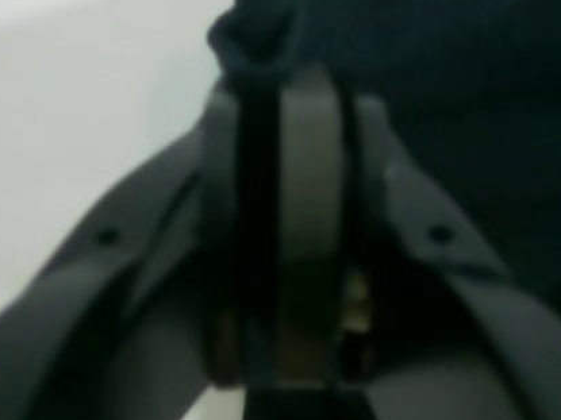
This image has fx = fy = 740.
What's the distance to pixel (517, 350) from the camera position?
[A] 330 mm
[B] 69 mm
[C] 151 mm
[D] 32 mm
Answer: [B]
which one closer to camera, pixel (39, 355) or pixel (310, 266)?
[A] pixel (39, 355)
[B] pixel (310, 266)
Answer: [A]
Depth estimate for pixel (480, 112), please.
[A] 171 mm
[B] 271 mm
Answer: [A]
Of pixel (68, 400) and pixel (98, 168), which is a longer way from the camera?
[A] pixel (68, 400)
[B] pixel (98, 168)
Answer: [B]
